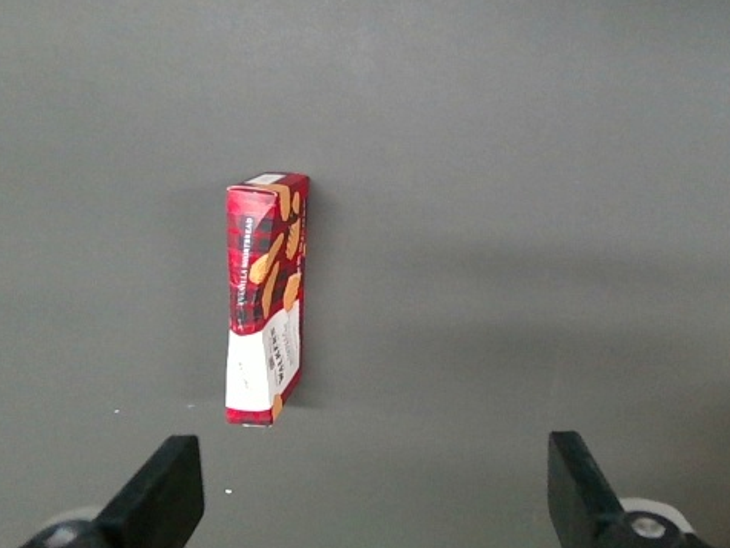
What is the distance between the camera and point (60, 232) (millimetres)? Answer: 566 millimetres.
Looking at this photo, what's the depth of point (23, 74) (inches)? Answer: 20.8 inches.
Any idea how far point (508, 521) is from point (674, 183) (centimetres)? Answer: 38.2 centimetres.
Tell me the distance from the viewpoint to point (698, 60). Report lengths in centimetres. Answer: 47.2 centimetres.
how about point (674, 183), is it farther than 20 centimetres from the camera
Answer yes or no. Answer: Yes.
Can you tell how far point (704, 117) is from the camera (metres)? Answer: 0.485 metres.
